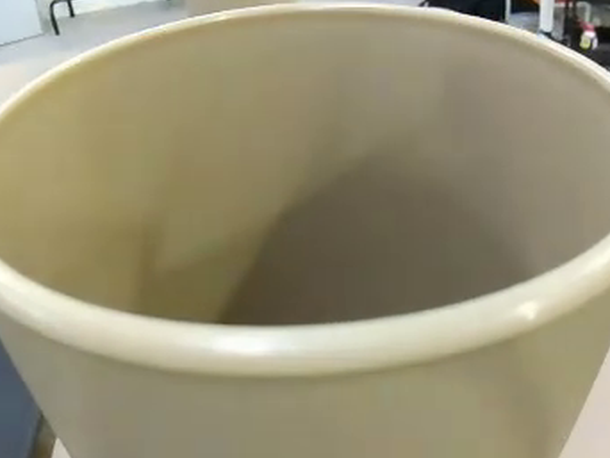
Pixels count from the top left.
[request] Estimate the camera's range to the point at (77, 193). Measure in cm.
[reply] 9.9 cm
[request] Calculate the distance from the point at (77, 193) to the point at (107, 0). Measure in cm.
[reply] 412.2 cm
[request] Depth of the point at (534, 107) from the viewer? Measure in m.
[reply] 0.095 m
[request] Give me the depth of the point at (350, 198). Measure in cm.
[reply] 12.8 cm
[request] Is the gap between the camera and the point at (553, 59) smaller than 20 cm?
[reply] yes
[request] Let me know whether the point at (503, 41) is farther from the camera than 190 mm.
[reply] no
